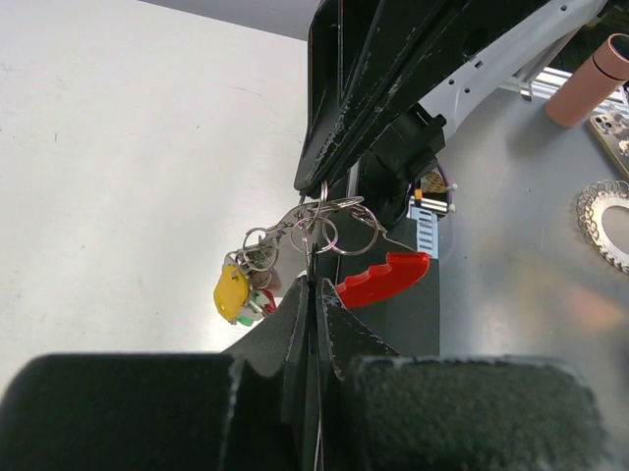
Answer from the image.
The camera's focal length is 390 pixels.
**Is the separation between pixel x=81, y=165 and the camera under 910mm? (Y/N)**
Y

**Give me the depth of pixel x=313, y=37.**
17cm

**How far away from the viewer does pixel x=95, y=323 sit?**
40cm

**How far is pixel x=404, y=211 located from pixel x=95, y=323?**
38cm

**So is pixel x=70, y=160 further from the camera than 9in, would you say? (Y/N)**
Y

